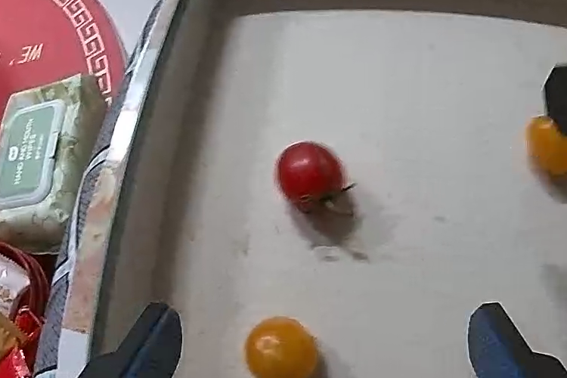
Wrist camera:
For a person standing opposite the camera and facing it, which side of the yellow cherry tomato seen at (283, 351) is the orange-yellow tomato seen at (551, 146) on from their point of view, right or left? left
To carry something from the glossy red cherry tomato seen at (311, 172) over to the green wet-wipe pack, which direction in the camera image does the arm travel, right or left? left
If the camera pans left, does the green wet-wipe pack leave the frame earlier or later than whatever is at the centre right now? later
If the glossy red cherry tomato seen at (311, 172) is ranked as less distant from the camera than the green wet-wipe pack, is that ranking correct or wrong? correct
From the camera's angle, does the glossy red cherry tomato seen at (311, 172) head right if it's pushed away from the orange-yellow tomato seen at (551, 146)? no
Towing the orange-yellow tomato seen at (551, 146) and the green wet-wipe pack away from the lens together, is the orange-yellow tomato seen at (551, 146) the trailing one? yes
